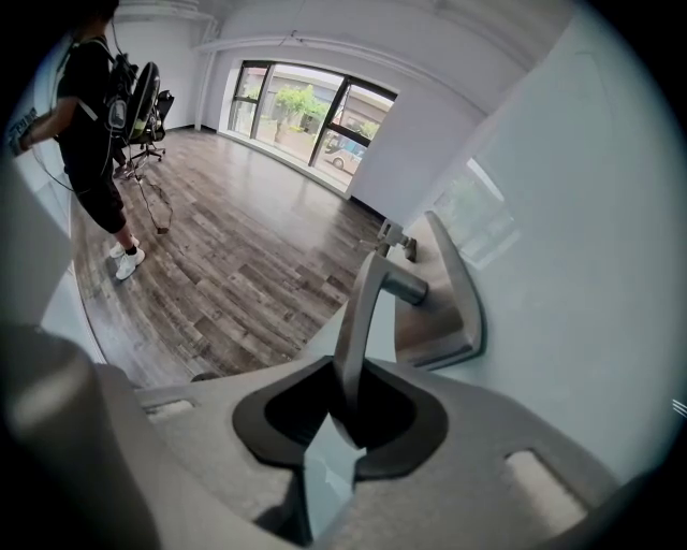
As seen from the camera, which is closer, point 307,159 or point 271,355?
point 271,355

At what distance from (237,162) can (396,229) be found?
306.1cm

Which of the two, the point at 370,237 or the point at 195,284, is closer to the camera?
the point at 195,284

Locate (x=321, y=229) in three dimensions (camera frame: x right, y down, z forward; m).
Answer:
(-0.274, -0.526, 1.798)

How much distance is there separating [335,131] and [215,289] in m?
2.860

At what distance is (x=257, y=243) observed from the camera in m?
1.313

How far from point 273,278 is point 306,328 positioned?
457 mm

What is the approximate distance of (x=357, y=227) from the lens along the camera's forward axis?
2150 mm

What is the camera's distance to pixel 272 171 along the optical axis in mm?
2197

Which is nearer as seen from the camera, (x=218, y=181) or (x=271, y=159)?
(x=218, y=181)

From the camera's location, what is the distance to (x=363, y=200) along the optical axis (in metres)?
2.469

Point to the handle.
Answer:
(359, 310)

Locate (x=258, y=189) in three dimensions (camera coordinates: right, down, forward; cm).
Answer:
(-110.2, -108.5, 177.5)

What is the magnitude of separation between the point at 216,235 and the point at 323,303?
1.097 m

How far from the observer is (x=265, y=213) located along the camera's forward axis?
1.583 meters

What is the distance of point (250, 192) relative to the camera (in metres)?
1.680

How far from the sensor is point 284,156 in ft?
8.348

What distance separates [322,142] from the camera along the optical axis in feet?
7.731
